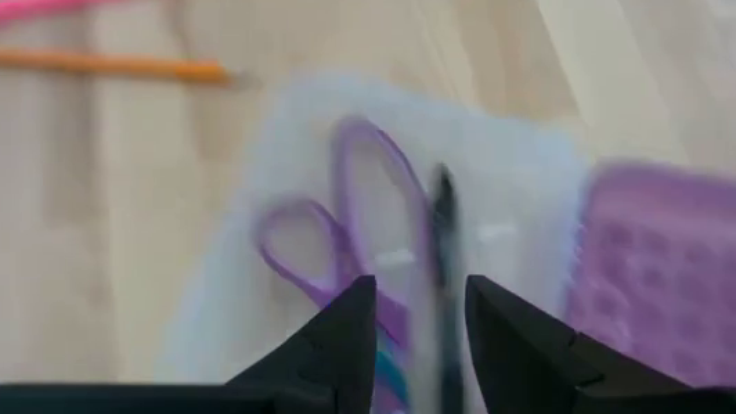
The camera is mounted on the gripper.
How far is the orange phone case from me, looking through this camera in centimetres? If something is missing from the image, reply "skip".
skip
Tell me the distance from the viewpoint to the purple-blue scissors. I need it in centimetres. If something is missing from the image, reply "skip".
about 20.2cm
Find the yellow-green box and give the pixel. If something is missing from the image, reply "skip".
skip
